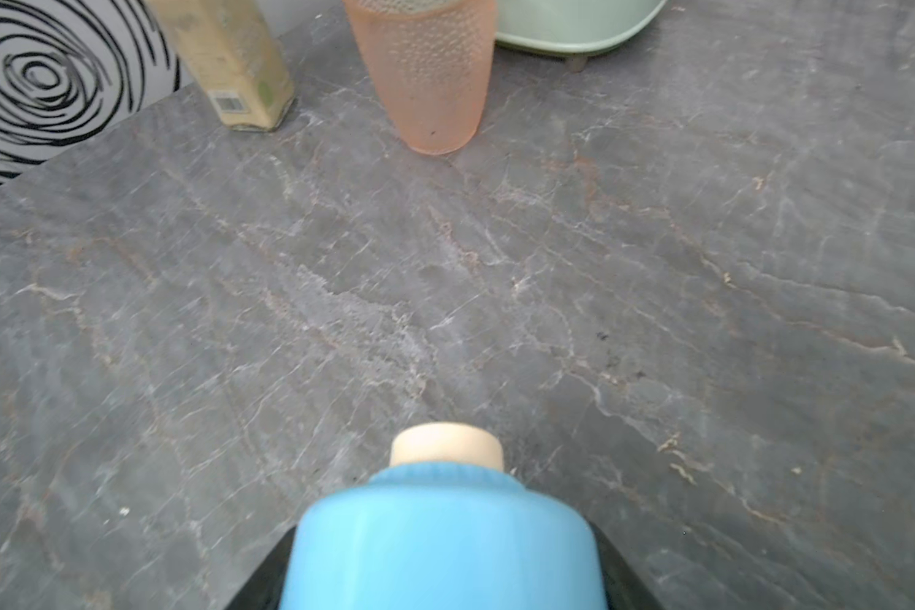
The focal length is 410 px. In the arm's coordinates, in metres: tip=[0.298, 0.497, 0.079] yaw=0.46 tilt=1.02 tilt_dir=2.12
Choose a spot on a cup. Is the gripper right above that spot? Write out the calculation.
Cup: at (424, 52)
Spot straight below the gripper: (443, 544)
Offset right in the image ~ -0.008 m
Offset up in the image ~ 0.185 m
Image right, in the arm's axes = (cos(yaw), sin(yaw)) = (cos(0.46), sin(0.46)) = (0.896, 0.444)
Image up, in the arm's axes = (-sin(yaw), cos(yaw)) = (-0.444, 0.896)
Move = offset right * image right + offset up * image up = -0.008 * (0.896, 0.444) + 0.185 * (-0.444, 0.896) = (-0.089, 0.162) m
New position = tip + move = (0.298, 0.497) + (-0.089, 0.162) = (0.209, 0.659) m
Distance to move = sqrt((-0.089)**2 + 0.162**2) = 0.185 m
Lined up (within 0.02 m)? 0.185 >= 0.02, so no
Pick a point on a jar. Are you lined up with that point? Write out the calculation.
Jar: at (217, 38)
Spot straight below the gripper: (443, 544)
Offset right in the image ~ -0.125 m
Offset up in the image ~ 0.229 m
Image right, in the arm's axes = (cos(yaw), sin(yaw)) = (cos(0.46), sin(0.46)) = (0.896, 0.444)
Image up, in the arm's axes = (-sin(yaw), cos(yaw)) = (-0.444, 0.896)
Move = offset right * image right + offset up * image up = -0.125 * (0.896, 0.444) + 0.229 * (-0.444, 0.896) = (-0.214, 0.150) m
New position = tip + move = (0.298, 0.497) + (-0.214, 0.150) = (0.084, 0.647) m
Distance to move = sqrt((-0.214)**2 + 0.150**2) = 0.261 m
Lined up (within 0.02 m)? 0.261 >= 0.02, so no
